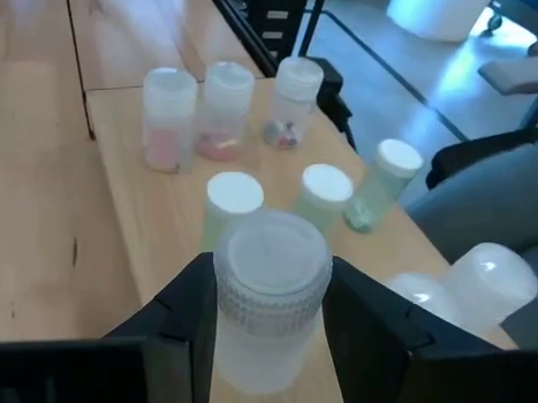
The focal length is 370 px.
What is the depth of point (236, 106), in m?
0.244
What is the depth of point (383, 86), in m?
2.292
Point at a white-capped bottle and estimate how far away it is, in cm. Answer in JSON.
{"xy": [298, 81], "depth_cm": 26.0}
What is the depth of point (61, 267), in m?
0.250
